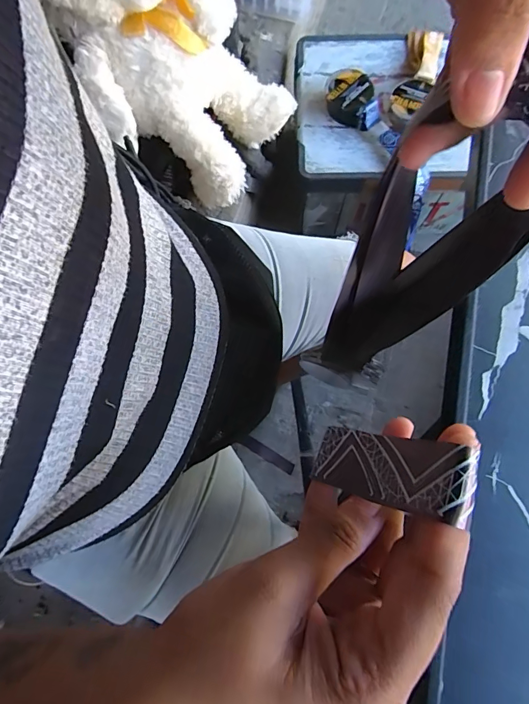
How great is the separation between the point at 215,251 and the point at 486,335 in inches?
9.47

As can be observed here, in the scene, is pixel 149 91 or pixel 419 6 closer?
pixel 149 91

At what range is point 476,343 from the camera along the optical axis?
24.6 cm

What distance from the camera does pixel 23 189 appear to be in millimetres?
140

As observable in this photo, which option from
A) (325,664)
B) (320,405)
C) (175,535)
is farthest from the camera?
(320,405)

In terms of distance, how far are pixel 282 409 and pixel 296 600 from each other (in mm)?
795

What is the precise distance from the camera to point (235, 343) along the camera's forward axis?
0.374m

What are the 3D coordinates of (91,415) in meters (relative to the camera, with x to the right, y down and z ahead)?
(-0.093, 0.035, 0.215)

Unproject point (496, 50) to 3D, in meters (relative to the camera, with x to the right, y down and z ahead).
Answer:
(0.059, -0.077, 0.106)

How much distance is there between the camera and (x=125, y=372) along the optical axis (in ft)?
0.788

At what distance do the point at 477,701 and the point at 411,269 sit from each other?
0.774 ft

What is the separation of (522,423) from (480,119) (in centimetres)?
18.3

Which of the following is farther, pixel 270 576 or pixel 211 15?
pixel 211 15

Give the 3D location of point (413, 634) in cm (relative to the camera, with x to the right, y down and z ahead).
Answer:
(4.5, 8.5, 12.0)

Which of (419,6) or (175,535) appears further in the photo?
(419,6)

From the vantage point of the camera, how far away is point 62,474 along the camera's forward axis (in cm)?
20.2

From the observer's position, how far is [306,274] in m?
0.512

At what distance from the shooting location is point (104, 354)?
0.215 m

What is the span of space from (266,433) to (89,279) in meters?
0.772

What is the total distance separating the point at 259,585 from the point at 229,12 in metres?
0.618

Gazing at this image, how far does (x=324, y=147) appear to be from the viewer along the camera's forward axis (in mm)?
657

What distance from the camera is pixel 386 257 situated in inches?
10.30

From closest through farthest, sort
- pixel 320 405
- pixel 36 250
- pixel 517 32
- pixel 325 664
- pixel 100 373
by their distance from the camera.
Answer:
pixel 517 32 → pixel 325 664 → pixel 36 250 → pixel 100 373 → pixel 320 405
